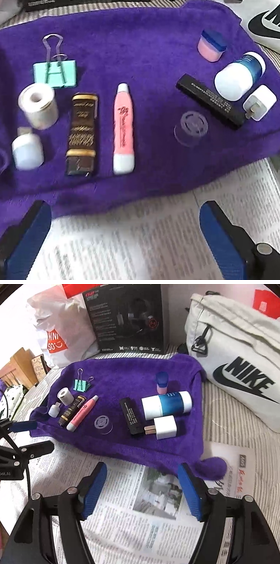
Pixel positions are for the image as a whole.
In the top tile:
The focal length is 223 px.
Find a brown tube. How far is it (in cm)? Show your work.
Position in the image: (83, 133)
Opposite edges: (68, 134), (96, 135)
Apparent size = sqrt((96 - 68)^2 + (135 - 134)^2) = 28 px
Physical size: about 2.3 cm
Distance = focal length * physical size / apparent size = 223 * 2.3 / 28 = 18.3 cm
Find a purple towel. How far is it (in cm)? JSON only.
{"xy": [129, 44], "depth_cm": 25.2}
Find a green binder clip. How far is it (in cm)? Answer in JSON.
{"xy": [56, 72], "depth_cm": 20.4}
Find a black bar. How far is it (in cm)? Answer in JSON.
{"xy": [210, 99], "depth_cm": 21.0}
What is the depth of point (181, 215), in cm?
17.3
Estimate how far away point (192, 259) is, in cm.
15.6
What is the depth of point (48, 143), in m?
0.186
